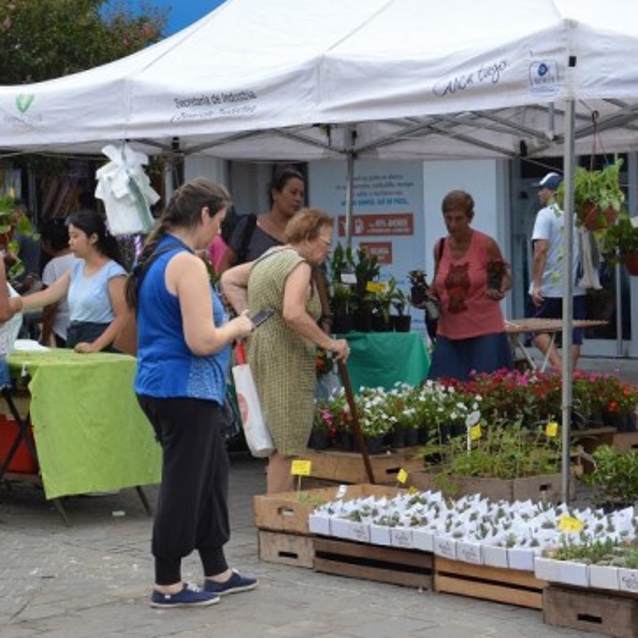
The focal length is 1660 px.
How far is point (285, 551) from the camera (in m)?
7.820
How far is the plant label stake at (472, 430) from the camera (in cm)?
840.6
